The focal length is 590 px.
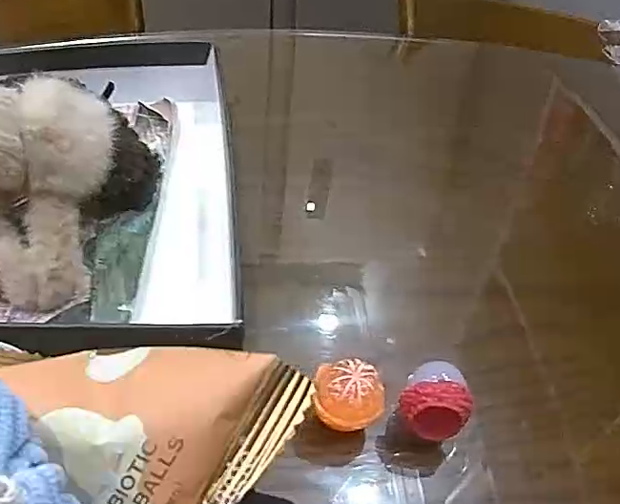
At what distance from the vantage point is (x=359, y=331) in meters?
0.236

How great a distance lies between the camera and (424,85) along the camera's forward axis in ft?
1.339

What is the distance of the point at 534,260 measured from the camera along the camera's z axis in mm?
285

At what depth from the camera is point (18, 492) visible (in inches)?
2.72

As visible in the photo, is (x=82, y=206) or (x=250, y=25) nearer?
(x=82, y=206)

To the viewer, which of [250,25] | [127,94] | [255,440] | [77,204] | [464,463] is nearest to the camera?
[255,440]

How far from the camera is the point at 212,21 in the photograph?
119.6cm

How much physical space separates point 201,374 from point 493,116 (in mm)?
349

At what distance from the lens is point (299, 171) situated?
310 millimetres

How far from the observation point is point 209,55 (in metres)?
0.327

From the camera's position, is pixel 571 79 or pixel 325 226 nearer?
pixel 325 226

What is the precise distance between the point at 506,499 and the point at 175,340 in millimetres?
131

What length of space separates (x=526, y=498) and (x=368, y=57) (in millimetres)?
333

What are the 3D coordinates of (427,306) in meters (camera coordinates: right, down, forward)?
(0.052, 0.023, 0.251)

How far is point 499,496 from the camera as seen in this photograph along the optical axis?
0.190m

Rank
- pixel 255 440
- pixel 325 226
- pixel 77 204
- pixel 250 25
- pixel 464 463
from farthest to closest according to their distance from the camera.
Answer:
1. pixel 250 25
2. pixel 325 226
3. pixel 77 204
4. pixel 464 463
5. pixel 255 440

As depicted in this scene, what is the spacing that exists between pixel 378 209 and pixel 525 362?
0.105 metres

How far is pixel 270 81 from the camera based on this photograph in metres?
0.383

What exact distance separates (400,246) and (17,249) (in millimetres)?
170

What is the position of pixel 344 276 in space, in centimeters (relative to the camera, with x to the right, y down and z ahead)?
(1.5, 1.0, 25.7)

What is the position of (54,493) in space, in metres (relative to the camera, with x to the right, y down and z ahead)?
(-0.035, 0.035, 0.074)

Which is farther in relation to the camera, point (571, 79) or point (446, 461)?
point (571, 79)

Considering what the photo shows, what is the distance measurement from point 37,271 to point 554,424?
21.0cm
